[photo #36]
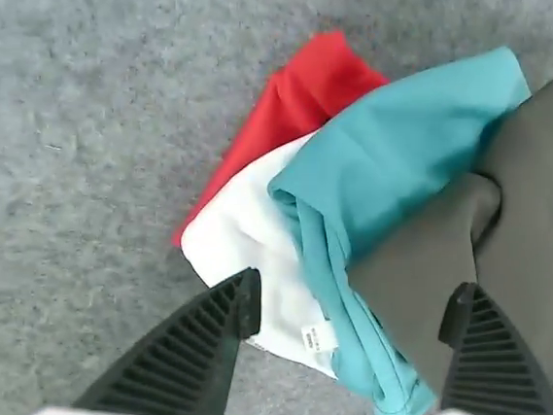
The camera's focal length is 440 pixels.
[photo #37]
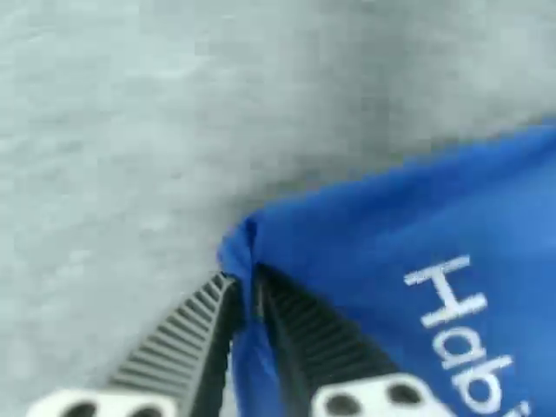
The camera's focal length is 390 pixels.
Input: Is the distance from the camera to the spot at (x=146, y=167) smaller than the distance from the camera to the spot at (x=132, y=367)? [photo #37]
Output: no
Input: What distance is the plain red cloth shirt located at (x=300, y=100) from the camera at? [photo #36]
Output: It's 0.216 m away.
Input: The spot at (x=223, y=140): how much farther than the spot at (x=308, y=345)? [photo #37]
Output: Around 0.042 m, I think.
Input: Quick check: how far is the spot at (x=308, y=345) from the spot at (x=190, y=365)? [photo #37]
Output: I'd say 0.026 m.
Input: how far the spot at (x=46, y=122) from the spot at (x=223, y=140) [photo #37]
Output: About 0.059 m, straight-line.
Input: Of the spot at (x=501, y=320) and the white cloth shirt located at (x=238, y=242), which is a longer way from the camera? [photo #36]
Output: I think the white cloth shirt located at (x=238, y=242).
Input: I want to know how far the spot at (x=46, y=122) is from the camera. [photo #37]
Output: 0.133 m.
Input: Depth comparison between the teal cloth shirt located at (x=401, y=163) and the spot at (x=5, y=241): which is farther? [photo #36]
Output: The spot at (x=5, y=241) is further away.
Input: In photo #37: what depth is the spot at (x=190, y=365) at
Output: The depth is 0.084 m.
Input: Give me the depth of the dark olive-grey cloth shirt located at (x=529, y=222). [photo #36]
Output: It's 0.176 m away.
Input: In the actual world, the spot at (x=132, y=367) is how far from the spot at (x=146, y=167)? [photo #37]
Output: Roughly 0.070 m.
